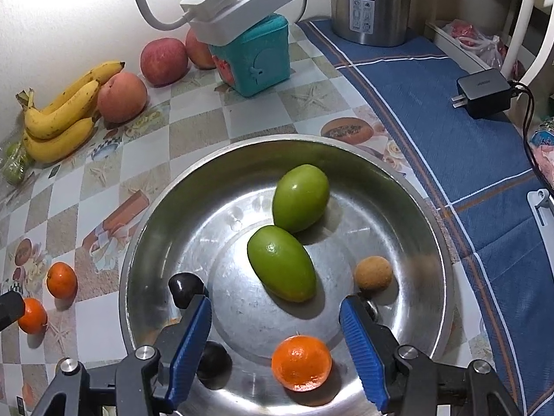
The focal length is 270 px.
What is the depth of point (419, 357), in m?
0.07
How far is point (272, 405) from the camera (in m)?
0.16
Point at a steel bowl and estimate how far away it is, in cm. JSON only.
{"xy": [429, 237], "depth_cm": 16.3}
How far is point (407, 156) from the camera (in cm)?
22.5
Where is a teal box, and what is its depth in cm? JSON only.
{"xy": [252, 55], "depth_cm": 23.6}
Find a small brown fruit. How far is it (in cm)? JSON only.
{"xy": [374, 273], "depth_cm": 16.9}
